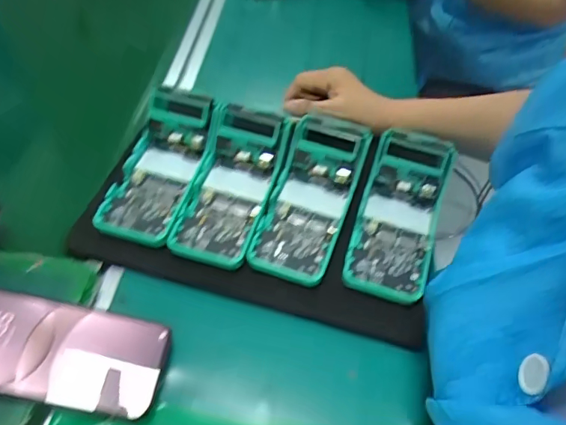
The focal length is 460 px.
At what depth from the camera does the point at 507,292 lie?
0.275 m

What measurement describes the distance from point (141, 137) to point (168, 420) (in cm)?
29.3

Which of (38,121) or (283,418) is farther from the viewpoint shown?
(38,121)

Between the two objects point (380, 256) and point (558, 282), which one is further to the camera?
point (380, 256)

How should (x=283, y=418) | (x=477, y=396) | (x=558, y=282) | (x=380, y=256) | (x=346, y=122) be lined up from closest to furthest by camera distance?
(x=558, y=282) < (x=477, y=396) < (x=283, y=418) < (x=380, y=256) < (x=346, y=122)

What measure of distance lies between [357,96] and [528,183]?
10.36 inches

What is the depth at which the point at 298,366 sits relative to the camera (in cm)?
42.0

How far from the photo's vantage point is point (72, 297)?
394 millimetres

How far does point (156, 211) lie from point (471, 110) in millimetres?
390

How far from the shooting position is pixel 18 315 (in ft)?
1.232

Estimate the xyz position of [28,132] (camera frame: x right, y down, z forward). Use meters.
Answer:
(-0.922, -0.292, 1.685)

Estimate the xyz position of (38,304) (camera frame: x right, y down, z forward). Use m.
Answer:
(-0.201, 0.076, 0.383)

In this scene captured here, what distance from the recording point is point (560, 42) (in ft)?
2.995

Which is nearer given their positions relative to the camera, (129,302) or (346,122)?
(129,302)

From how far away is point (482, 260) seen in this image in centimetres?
30.8

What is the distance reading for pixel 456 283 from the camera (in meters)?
0.319

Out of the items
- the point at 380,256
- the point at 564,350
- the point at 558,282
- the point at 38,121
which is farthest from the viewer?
the point at 38,121

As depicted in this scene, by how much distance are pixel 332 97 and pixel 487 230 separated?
0.873 feet

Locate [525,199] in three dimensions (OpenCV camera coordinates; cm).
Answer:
(15.2, -0.8, 29.2)

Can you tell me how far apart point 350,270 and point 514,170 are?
0.165 m

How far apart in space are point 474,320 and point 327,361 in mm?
161

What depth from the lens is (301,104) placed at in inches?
21.11

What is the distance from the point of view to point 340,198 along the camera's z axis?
0.491 meters
